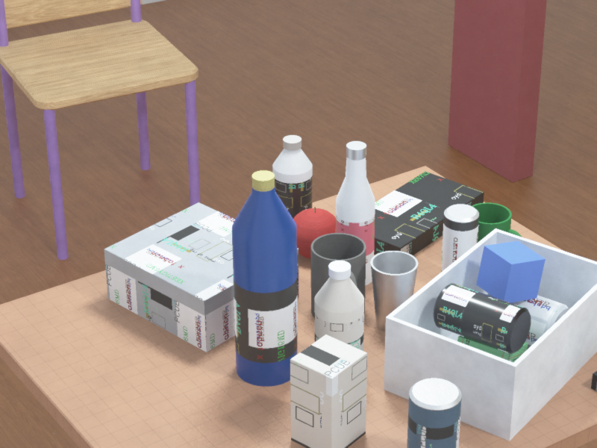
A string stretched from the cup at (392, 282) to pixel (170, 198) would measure 2.1 metres.
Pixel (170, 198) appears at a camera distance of 4.2 metres.
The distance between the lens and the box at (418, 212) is 2.5 metres.
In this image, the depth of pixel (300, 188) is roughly 2.4 metres.
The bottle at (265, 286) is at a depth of 2.0 metres.
